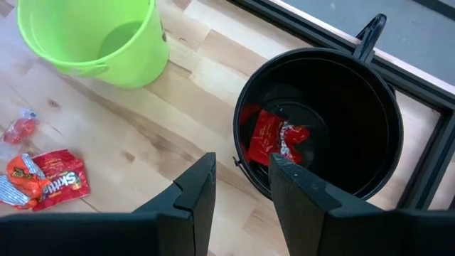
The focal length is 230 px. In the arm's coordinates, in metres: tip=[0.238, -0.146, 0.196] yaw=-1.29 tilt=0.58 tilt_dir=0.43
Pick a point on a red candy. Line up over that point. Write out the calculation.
Red candy: at (274, 139)
Spot straight below the gripper: (249, 170)
Gap right in the image ≈ 0.032 m
Gap up in the image ≈ 0.041 m
Image right, in the arm's axes = (cos(yaw), sin(yaw)) = (cos(-1.29), sin(-1.29)) = (0.277, -0.961)
Image up, in the arm's axes = (-sin(yaw), cos(yaw)) = (0.961, 0.277)
Move = gap right * image right + gap up * image up = 0.032 * (0.277, -0.961) + 0.041 * (0.961, 0.277) = (0.048, -0.019) m
New position = tip + move = (0.238, -0.146) + (0.048, -0.019) = (0.286, -0.165) m
Distance to move = sqrt(0.048^2 + (-0.019)^2) = 0.052 m
Lined up already (within 0.02 m)? 0.052 >= 0.02, so no
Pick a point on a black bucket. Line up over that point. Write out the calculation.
Black bucket: at (323, 121)
Spot straight below the gripper: (249, 170)
Gap right in the image ≈ 0.100 m
Gap up in the image ≈ 0.067 m
Image right, in the arm's axes = (cos(yaw), sin(yaw)) = (cos(-1.29), sin(-1.29)) = (0.277, -0.961)
Image up, in the arm's axes = (-sin(yaw), cos(yaw)) = (0.961, 0.277)
Move = gap right * image right + gap up * image up = 0.100 * (0.277, -0.961) + 0.067 * (0.961, 0.277) = (0.092, -0.078) m
New position = tip + move = (0.238, -0.146) + (0.092, -0.078) = (0.330, -0.224) m
Distance to move = sqrt(0.092^2 + (-0.078)^2) = 0.121 m
Lined up already (within 0.02 m)? 0.121 >= 0.02, so no
